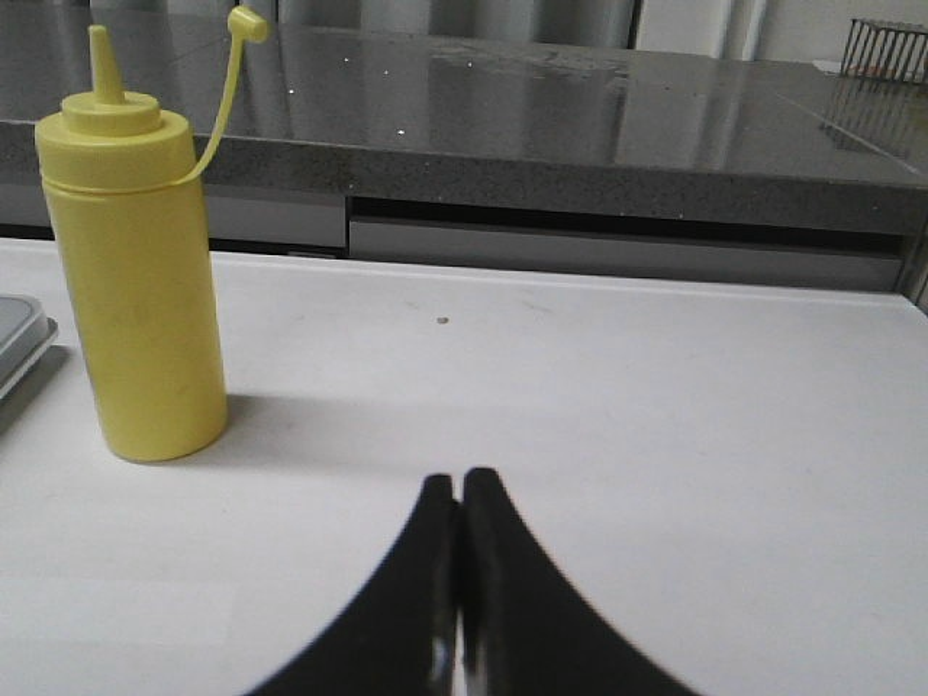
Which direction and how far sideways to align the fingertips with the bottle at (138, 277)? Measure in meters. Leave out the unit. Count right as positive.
-0.144
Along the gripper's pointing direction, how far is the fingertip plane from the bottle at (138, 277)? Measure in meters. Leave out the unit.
0.202
